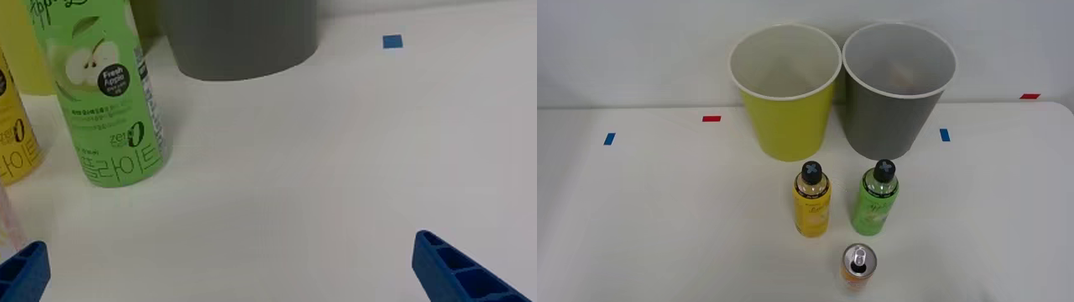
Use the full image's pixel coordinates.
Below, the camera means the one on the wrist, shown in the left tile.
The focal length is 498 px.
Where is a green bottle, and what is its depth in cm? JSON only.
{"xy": [89, 43], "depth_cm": 30.1}
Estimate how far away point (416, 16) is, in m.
0.563
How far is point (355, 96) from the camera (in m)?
0.411
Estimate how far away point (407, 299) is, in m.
0.224
